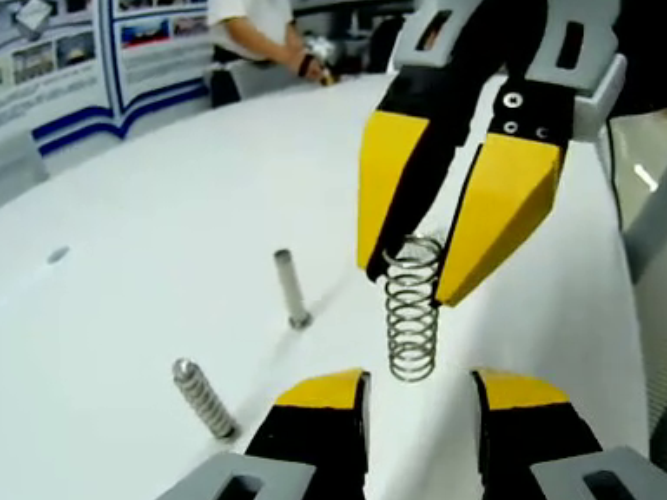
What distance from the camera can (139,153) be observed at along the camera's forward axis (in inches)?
31.58

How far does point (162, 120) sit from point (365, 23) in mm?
2040

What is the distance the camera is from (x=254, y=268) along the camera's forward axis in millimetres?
330

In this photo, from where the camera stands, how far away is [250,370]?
23.0 centimetres

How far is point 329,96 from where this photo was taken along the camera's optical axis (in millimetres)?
1136

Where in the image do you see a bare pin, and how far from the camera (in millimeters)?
[294,287], 240 millimeters

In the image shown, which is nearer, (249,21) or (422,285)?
(422,285)

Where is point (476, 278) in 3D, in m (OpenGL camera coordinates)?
(0.035, -0.008, -0.087)

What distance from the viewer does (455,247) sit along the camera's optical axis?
0.285 feet

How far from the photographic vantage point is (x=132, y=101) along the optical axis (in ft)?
6.448

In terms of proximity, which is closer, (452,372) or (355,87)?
(452,372)

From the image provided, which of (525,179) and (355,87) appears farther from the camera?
(355,87)

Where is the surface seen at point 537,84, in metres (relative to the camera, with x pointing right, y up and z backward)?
(0.057, 0.047, -0.085)

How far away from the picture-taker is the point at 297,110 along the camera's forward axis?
3.243ft

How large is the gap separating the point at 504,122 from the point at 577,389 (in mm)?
171

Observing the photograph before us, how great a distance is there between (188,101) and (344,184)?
7.665 feet

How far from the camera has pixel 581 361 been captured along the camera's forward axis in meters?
0.183

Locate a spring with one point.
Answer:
(412, 306)

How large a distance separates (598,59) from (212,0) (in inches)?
62.42
